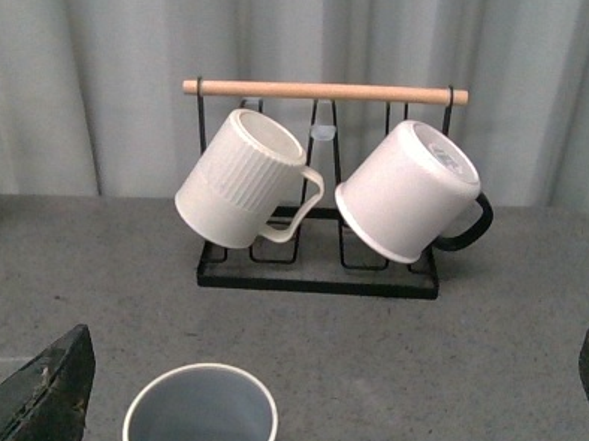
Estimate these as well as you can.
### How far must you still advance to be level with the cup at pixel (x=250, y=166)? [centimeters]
The cup at pixel (x=250, y=166): 35.1 centimeters.

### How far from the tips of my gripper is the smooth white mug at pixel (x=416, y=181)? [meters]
Looks like 0.374 meters.

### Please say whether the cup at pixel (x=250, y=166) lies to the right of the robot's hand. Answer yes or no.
no

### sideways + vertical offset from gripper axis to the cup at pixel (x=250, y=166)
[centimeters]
You'd move 3.0 centimeters left and 14.0 centimeters down.

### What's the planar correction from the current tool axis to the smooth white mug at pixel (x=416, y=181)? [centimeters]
It's 9.9 centimeters right and 14.3 centimeters down.

